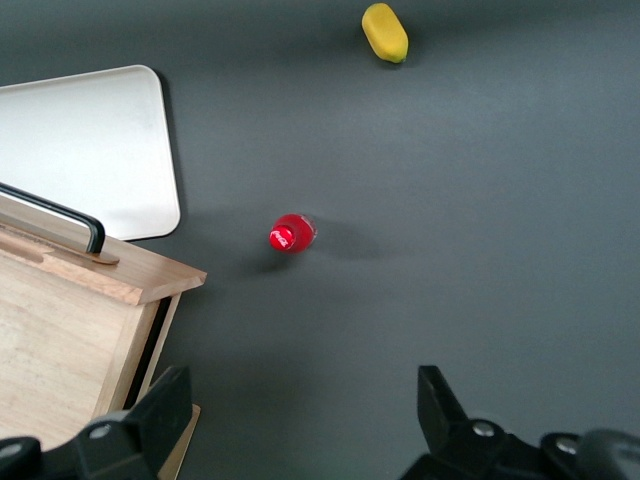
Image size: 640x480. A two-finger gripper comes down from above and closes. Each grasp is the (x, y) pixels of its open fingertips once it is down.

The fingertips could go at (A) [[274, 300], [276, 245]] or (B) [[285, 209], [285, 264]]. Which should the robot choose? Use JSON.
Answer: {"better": "B", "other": "finger_hits_object"}

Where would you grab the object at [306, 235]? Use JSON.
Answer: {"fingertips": [[264, 215], [312, 257]]}

